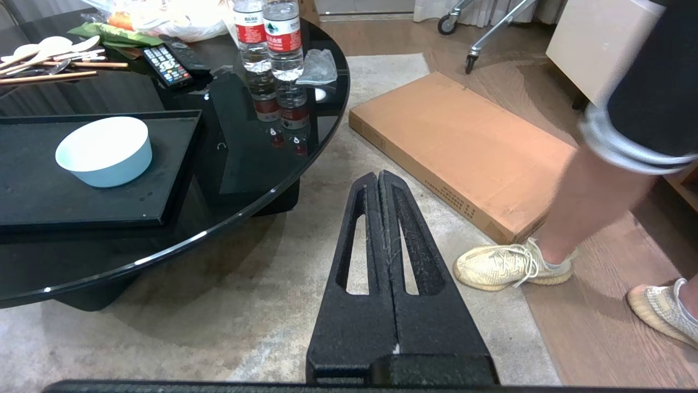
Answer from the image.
### Any idea how far the spot at (164,242) is from the spot at (614,213), in inches?
Around 29 in.

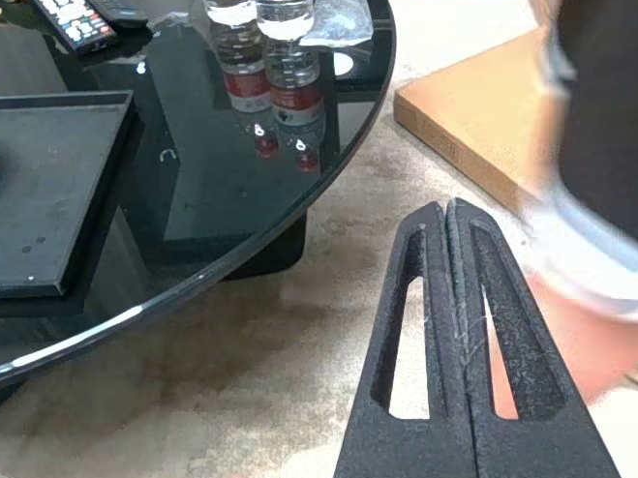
### Any idea how far the spot at (144,37) is from the spot at (96,332), in inches?
Around 16 in.

